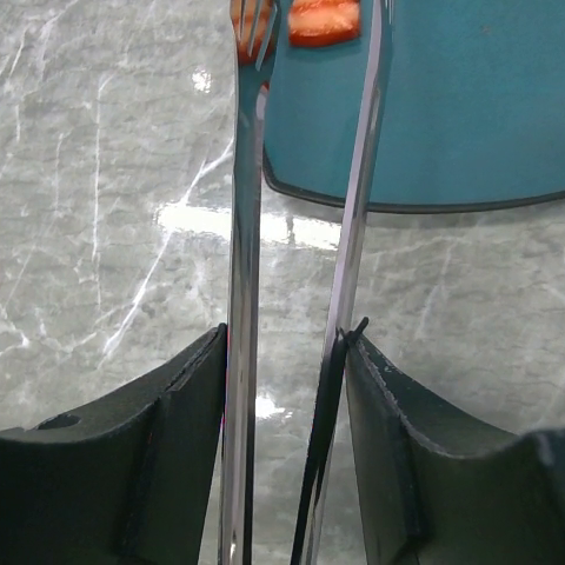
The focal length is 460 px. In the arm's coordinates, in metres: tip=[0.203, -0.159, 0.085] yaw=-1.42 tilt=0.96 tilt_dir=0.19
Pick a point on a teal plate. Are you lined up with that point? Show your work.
Teal plate: pixel (523, 100)
Where the gripper would land if lowered vertically: (303, 333)
Gap right in the image ≈ 0.101 m
Gap up in the image ≈ 0.108 m
Image right, in the arm's axes = (cos(yaw), sin(yaw)) = (cos(-1.42), sin(-1.42)) = (0.150, -0.989)
Image up, in the arm's axes = (-sin(yaw), cos(yaw)) = (0.989, 0.150)
Move = gap right × image right + gap up × image up = 0.101 × (0.150, -0.989) + 0.108 × (0.989, 0.150) = (0.122, -0.084) m
New position = tip + move = (0.203, -0.159) + (0.122, -0.084) = (0.325, -0.243) m
Length of the move = √(0.122² + (-0.084)²) = 0.148 m
Lined up (within 0.02 m)? 0.148 ≥ 0.02, so no
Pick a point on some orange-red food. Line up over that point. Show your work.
Orange-red food: pixel (319, 22)
Where the gripper would land if lowered vertically: (303, 333)
Gap right in the image ≈ 0.008 m
Gap up in the image ≈ 0.145 m
Image right, in the arm's axes = (cos(yaw), sin(yaw)) = (cos(-1.42), sin(-1.42)) = (0.150, -0.989)
Image up, in the arm's axes = (-sin(yaw), cos(yaw)) = (0.989, 0.150)
Move = gap right × image right + gap up × image up = 0.008 × (0.150, -0.989) + 0.145 × (0.989, 0.150) = (0.145, 0.014) m
New position = tip + move = (0.203, -0.159) + (0.145, 0.014) = (0.348, -0.145) m
Length of the move = √(0.145² + 0.014²) = 0.146 m
Lined up already (within 0.02 m)? 0.146 ≥ 0.02, so no
